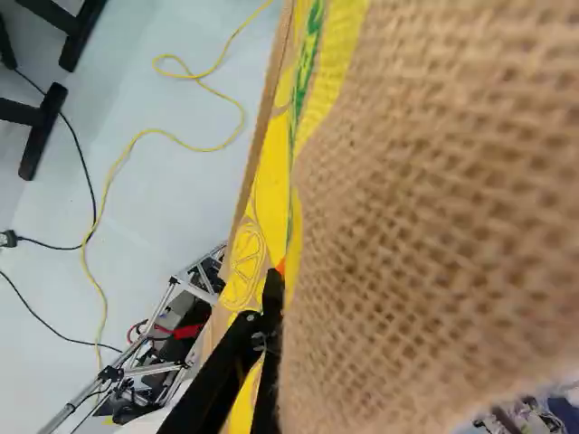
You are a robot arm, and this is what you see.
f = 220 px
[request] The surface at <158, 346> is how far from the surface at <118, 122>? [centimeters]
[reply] roughly 121 cm
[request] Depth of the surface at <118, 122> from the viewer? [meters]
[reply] roughly 1.19 m
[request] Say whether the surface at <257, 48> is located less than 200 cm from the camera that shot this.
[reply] yes
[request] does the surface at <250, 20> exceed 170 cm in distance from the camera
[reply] no
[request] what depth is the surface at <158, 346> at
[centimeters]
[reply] roughly 82 cm
